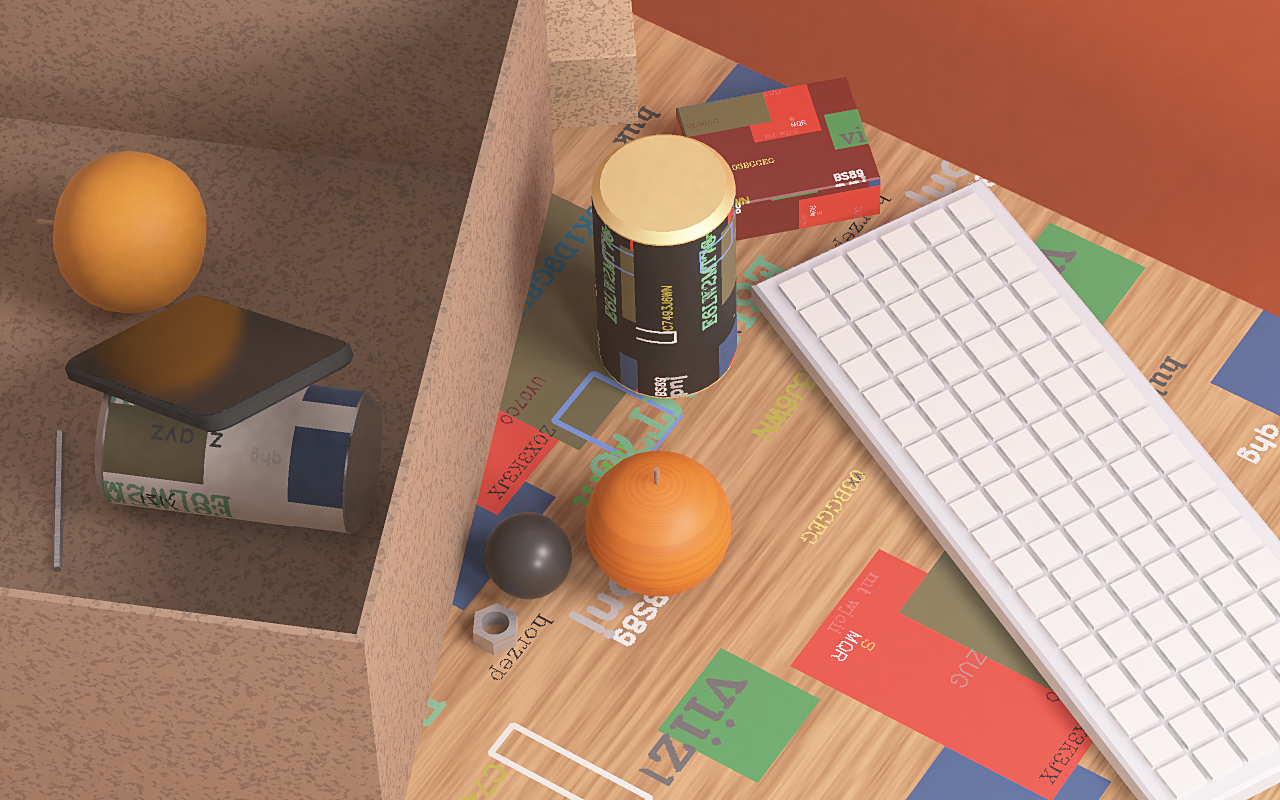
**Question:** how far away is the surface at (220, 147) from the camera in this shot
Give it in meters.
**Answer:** approximately 2.47 meters

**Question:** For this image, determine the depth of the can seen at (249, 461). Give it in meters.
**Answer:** approximately 2.28 meters

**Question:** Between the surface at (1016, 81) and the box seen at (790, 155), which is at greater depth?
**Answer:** the surface at (1016, 81)

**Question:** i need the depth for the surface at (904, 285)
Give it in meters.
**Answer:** approximately 2.39 meters

